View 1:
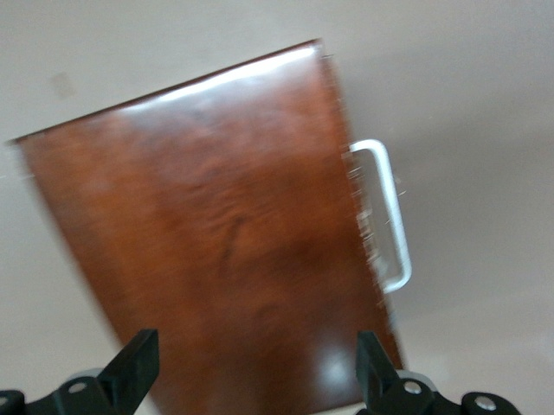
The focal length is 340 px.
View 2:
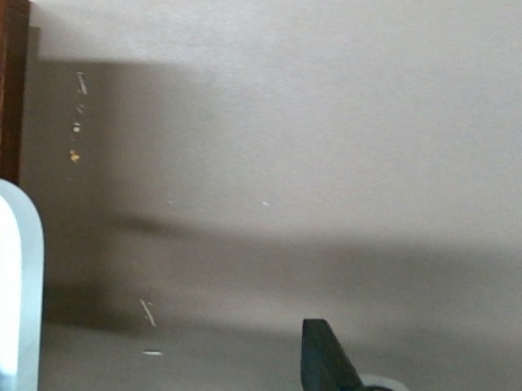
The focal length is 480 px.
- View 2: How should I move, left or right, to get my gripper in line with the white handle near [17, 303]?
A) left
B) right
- A
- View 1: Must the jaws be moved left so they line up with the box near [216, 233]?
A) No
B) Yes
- B
